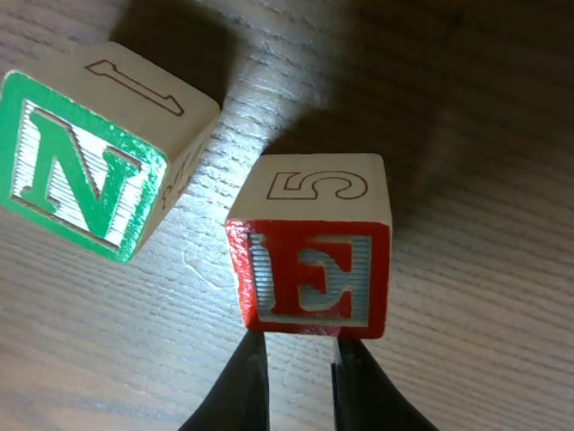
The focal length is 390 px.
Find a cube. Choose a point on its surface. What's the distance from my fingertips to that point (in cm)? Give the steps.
Where the fingertips would meet: pixel (287, 356), depth ≈ 9.5 cm
Cube: pixel (107, 123), depth ≈ 6.4 cm
Forward = object depth - fingertip depth = 6.4 - 9.5 = -3.1 cm
Right of the fingertips ≈ -3.0 cm
Down from the fingertips ≈ -5.0 cm
Distance = sqrt(forward^2 + right^2 + down^2) = sqrt((-3.1)^2 + (-3.0)^2 + (-5.0)^2) = 6.6 cm
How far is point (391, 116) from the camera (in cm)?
8.7
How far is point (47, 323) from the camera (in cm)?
14.2
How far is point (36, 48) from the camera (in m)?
0.090
